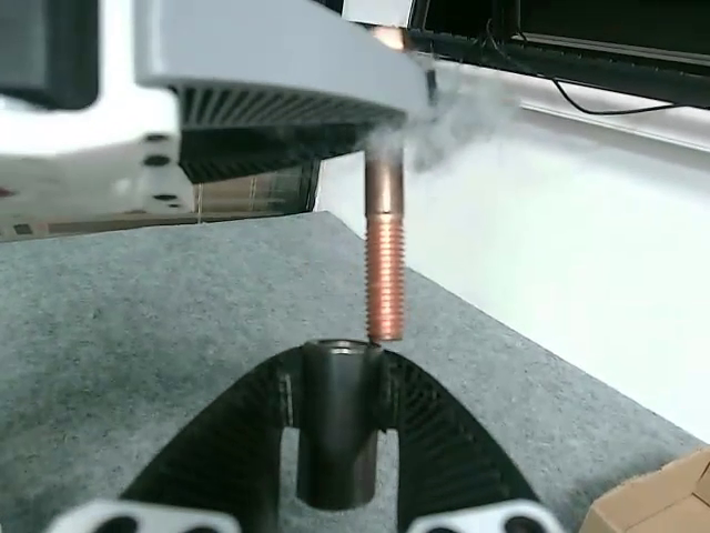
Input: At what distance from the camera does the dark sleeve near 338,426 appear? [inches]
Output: 4.4 in
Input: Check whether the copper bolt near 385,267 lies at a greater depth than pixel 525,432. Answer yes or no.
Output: no
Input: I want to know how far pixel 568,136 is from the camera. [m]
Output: 0.503 m
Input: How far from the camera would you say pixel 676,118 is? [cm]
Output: 42.1 cm
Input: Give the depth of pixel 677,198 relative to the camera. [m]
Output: 0.438 m
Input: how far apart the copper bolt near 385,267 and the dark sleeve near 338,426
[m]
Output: 0.040 m
